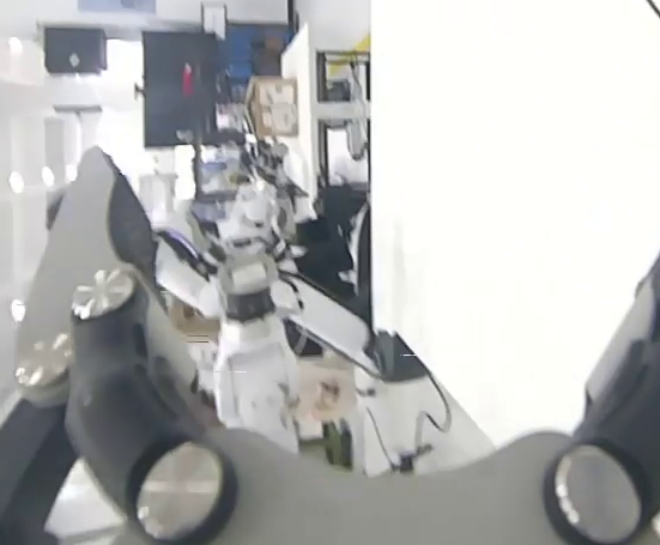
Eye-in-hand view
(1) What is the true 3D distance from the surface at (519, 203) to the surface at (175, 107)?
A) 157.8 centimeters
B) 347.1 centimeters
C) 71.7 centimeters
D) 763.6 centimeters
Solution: B
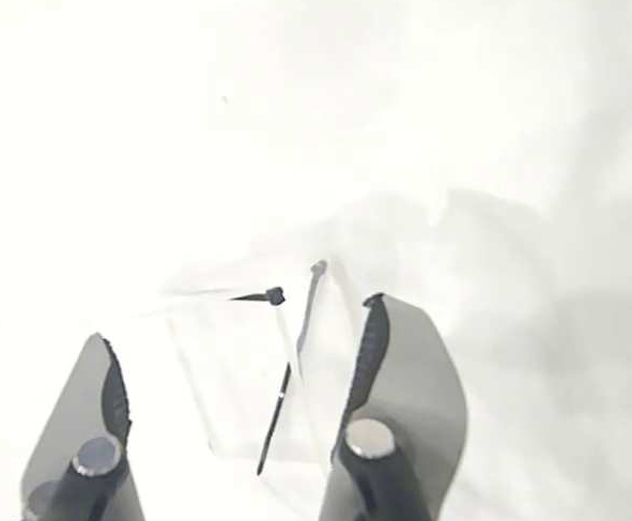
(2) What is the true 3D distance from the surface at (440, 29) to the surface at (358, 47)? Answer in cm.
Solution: 2.1 centimeters
